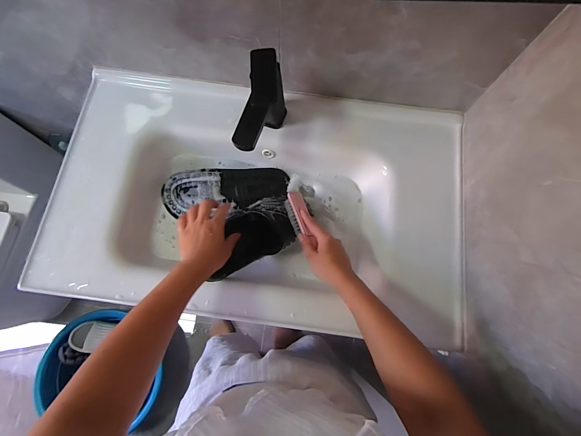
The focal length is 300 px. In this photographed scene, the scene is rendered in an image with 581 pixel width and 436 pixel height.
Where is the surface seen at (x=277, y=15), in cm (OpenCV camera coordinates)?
(-2.1, -32.4, 48.7)

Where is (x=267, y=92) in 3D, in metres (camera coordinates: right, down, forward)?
(-0.038, -0.208, 0.507)

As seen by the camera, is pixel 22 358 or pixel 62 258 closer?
pixel 62 258

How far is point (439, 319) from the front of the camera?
1.827 ft

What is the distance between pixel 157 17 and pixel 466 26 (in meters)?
0.507

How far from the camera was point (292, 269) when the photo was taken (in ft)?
2.077

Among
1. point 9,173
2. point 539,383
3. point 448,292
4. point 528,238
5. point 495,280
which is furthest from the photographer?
point 9,173

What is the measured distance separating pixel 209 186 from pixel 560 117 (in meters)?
0.585

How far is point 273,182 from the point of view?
2.219 ft

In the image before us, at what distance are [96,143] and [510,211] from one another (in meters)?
0.761

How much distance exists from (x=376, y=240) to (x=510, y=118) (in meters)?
0.304

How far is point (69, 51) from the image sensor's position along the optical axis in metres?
0.643

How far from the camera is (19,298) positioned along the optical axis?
1.129m

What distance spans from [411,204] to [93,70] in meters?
0.737

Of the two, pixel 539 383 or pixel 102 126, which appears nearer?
pixel 539 383

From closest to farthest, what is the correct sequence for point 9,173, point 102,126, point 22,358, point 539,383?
1. point 539,383
2. point 102,126
3. point 9,173
4. point 22,358

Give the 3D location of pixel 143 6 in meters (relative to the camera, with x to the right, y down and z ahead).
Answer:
(-0.250, -0.359, 0.518)

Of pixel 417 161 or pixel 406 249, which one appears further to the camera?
pixel 417 161

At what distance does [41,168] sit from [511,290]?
4.407 feet

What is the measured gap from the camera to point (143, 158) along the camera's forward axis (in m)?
0.627

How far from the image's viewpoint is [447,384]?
0.345 metres

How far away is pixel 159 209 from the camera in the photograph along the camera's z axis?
660mm

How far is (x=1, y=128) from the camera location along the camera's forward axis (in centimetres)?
90.0
